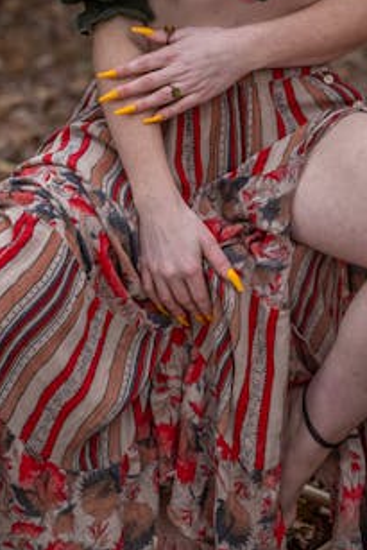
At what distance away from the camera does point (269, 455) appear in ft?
5.75

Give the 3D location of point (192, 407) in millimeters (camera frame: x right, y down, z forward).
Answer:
(15, 217, 1811)

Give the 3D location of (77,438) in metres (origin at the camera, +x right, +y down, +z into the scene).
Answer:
(-0.16, 0.25, 1.69)

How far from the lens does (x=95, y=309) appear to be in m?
1.69

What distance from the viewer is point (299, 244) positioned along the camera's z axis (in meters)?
1.78

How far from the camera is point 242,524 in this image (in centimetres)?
180

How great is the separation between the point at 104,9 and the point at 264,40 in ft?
0.97

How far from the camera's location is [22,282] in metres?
1.57

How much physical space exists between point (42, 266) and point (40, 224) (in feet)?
0.21

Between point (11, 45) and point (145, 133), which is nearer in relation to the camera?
point (145, 133)

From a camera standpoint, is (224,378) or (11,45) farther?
(11,45)

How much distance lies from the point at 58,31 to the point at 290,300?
460 centimetres

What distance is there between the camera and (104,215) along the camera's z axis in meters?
1.75

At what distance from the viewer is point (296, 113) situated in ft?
6.06

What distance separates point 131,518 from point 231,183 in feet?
1.93

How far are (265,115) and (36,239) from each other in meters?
0.49

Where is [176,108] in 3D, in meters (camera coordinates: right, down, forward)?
(-0.01, -0.28, 1.77)

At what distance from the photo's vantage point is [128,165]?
5.86ft

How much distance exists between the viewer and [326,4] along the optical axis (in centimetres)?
184

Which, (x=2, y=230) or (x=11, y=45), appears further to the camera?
(x=11, y=45)

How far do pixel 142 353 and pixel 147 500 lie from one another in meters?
0.27
